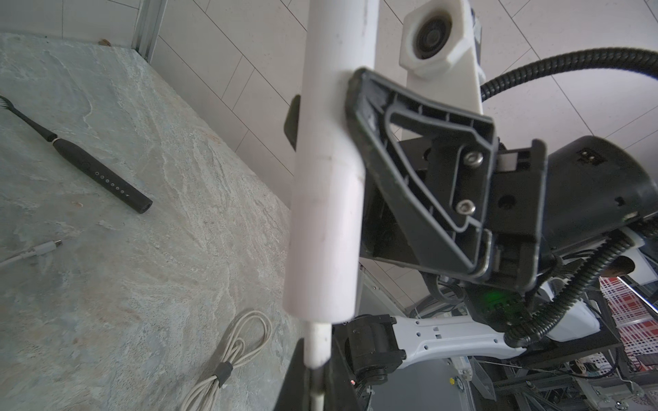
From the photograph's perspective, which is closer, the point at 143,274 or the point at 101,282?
the point at 101,282

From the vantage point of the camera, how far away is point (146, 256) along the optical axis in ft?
1.06

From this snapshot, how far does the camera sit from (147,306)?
29.3cm

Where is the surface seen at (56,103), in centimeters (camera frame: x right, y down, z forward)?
(-40.4, -16.2, 35.2)

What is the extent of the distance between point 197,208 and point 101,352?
0.23 m

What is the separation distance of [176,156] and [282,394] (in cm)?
49.4

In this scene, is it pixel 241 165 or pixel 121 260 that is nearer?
pixel 121 260

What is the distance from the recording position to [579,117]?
0.43 meters

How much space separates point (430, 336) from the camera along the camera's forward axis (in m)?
0.35

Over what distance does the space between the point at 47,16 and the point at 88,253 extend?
1.415 feet

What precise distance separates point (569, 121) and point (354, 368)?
571 mm

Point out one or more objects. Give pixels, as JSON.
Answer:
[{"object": "white charging plug", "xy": [45, 248]}]

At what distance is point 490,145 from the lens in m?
0.10

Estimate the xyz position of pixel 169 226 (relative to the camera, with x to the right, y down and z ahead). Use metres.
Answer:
(-0.239, 0.015, 0.366)

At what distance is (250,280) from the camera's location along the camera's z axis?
1.344 ft

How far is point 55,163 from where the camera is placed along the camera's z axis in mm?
308

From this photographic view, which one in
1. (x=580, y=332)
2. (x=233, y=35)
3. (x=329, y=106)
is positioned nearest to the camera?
(x=329, y=106)

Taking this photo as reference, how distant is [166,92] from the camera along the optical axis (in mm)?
525
